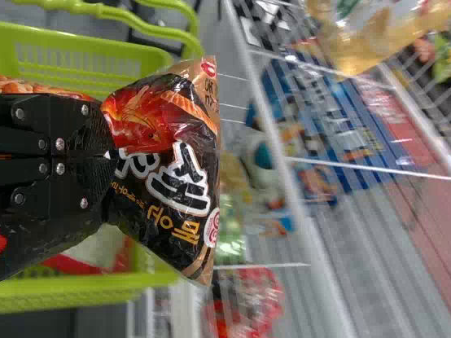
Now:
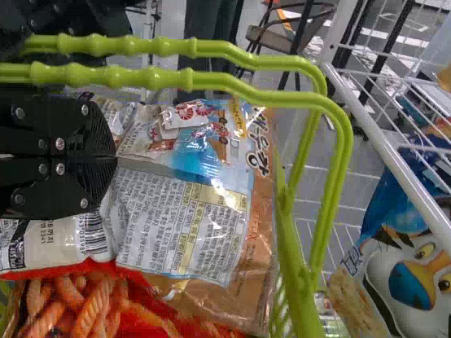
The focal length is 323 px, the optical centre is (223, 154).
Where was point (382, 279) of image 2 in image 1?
[250, 153]
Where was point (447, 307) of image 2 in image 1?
hidden
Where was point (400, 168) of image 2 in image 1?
[248, 68]
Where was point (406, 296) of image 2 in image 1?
[262, 162]
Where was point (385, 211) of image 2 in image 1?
hidden
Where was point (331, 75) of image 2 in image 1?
out of view
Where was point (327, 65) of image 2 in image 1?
out of view
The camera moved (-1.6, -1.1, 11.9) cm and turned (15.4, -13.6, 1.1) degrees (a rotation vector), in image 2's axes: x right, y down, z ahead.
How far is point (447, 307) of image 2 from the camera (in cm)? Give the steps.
Same point in image 1: hidden, so can't triangulate
Depth by eye: about 30.8 cm
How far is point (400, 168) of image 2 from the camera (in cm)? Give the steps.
Same point in image 1: (248, 68)
Lens distortion: small
With the camera's turn undone = (248, 68) rotated by (-15.4, 13.6, -1.1) degrees = (325, 154)
Shift in x = 325 - 400 = -75 px
Pixels from centre = 325 - 223 = 102 px
Depth = (focal length * move right - pixels from centre * move ahead) / shift = (323 * (-1.6) - 102 * 11.9) / (-75) = (-516.8 - 1213.8) / (-75) = -1730.6 / (-75) = 23.1 cm
